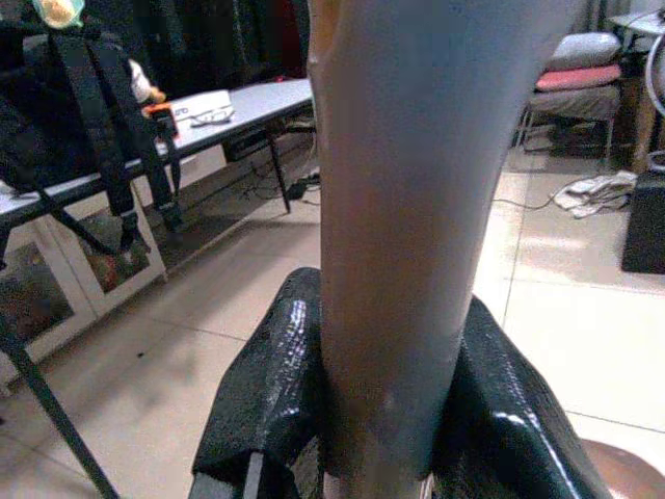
The z-distance from the camera to the point at (122, 192) is 69.2 centimeters.
The z-distance from the camera to the point at (414, 444) is 6.3 centimeters.
The z-distance from the camera to the point at (320, 314) is 6.1 centimeters.
The z-distance from the camera to the point at (101, 175) is 66.7 centimeters.
The z-distance from the camera to the point at (227, 119) is 107.8 centimeters.
The z-distance from the camera to the point at (103, 129) is 66.2 centimeters.
